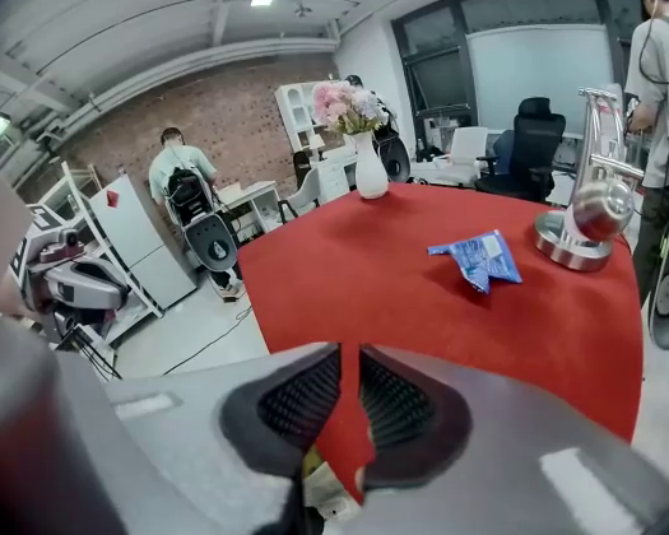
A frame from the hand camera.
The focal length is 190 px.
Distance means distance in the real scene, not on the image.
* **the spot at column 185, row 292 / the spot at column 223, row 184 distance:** 4.9 ft
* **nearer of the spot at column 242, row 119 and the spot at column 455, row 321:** the spot at column 455, row 321
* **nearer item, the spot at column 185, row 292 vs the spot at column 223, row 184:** the spot at column 185, row 292
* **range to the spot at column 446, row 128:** 6.7 ft
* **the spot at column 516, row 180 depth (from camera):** 3.8 ft
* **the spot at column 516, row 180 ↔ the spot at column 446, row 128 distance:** 5.0 ft
